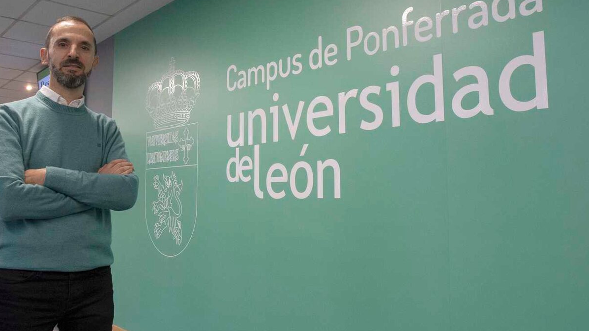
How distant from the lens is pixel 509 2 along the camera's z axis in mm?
1866

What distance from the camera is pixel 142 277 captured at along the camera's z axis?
12.5ft

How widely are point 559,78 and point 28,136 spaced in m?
1.83

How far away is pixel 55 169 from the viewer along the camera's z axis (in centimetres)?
143

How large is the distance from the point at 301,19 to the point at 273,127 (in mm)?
645

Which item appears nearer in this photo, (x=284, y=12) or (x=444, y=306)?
(x=444, y=306)

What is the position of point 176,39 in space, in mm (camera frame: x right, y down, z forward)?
(-925, -990, 3635)

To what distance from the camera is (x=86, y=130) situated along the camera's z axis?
1541 millimetres

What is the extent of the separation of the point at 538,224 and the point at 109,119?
1.62m

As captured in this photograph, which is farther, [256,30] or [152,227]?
[152,227]

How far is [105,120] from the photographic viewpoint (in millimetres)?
1640

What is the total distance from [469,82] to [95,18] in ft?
11.0

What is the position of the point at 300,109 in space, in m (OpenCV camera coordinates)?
(0.03, -0.32, 2.63)

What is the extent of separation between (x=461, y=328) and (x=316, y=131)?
119 centimetres

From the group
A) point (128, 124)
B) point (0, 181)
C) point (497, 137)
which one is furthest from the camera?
point (128, 124)

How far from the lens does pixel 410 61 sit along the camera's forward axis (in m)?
2.15

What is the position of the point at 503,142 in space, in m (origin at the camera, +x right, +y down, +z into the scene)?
(0.83, -0.09, 1.86)

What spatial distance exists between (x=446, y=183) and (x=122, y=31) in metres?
3.49

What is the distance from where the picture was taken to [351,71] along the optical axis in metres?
2.39

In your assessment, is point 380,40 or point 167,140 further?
point 167,140

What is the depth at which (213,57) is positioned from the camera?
326 centimetres

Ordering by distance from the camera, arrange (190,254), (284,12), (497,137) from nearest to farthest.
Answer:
(497,137)
(284,12)
(190,254)

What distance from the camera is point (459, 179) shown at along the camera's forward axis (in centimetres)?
197
